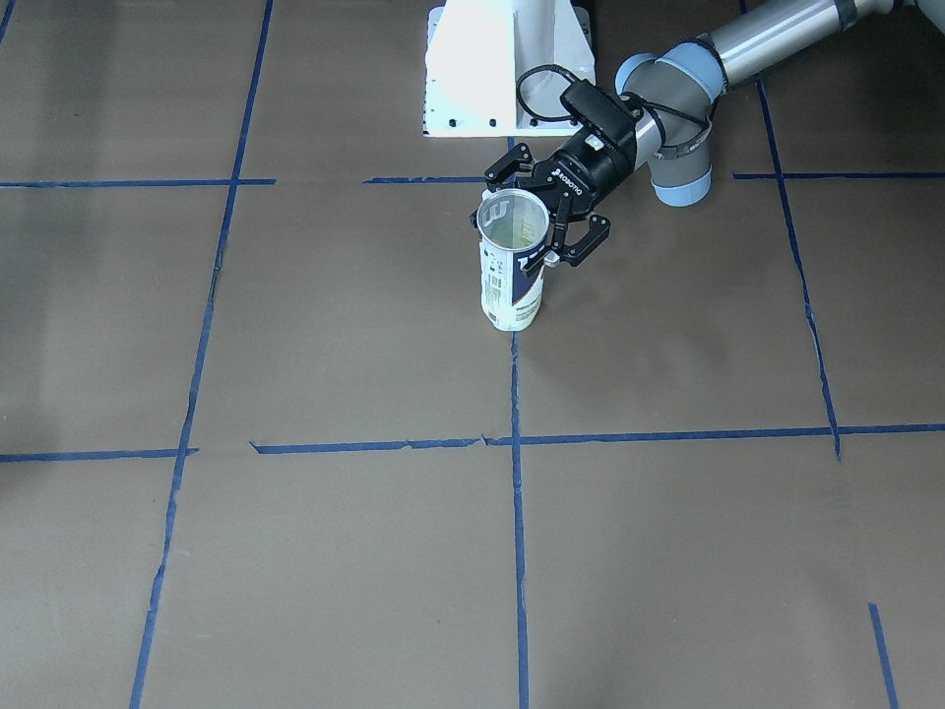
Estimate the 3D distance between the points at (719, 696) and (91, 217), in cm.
100.6
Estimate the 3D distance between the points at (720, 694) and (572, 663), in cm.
16.1
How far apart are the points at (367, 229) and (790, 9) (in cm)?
62.3
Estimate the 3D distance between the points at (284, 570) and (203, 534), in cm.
10.6
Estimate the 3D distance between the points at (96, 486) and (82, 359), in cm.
17.2
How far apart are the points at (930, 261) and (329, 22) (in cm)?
100.1
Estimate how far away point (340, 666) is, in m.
0.725
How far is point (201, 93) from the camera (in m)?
1.027
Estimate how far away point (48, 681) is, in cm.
70.4
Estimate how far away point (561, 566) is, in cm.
77.6
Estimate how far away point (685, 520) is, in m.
0.805
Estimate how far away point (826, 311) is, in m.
0.926
